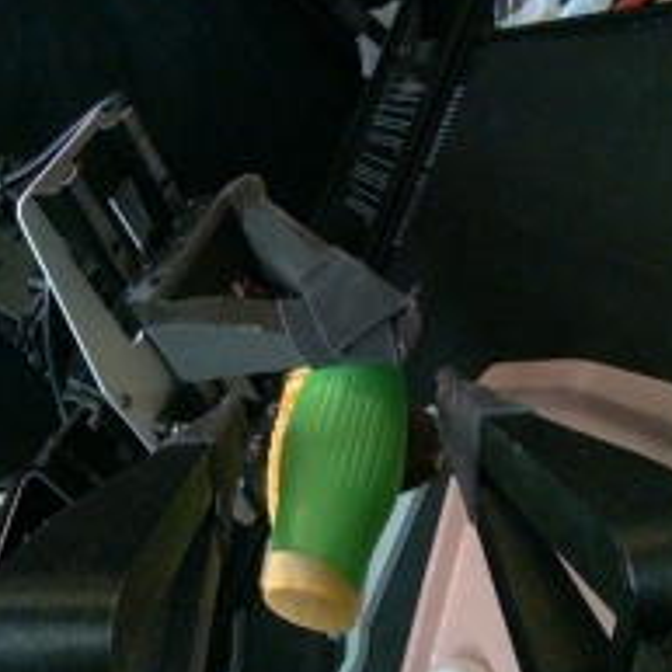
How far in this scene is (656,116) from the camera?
287mm

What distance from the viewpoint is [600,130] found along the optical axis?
1.041 feet

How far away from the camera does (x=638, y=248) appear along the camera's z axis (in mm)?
273

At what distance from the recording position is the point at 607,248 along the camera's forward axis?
28.9 cm

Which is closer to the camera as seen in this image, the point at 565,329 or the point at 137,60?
the point at 565,329

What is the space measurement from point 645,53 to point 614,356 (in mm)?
136

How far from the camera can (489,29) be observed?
464 mm

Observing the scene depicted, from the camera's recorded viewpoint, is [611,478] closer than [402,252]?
Yes

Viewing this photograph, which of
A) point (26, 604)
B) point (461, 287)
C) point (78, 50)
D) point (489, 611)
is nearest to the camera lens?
point (26, 604)

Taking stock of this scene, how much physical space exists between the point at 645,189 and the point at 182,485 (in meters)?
0.27

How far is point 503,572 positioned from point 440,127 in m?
0.42

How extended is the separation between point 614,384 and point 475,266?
0.14 m

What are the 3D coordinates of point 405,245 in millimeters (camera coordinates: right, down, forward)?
(61, -60, 480)

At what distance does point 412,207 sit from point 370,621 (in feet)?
0.87

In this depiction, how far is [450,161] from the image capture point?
0.45 metres

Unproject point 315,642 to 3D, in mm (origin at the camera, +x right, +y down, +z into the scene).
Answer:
(-16, 178, 420)

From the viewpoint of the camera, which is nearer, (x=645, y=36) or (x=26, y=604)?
(x=26, y=604)

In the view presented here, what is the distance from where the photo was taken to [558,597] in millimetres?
110

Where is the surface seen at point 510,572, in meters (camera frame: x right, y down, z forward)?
(0.036, 0.037, 0.114)

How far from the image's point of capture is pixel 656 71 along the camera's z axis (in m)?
0.29

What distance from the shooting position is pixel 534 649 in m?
0.10

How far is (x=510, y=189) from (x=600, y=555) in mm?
323

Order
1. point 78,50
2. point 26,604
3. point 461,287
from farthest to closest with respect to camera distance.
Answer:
point 78,50 > point 461,287 > point 26,604
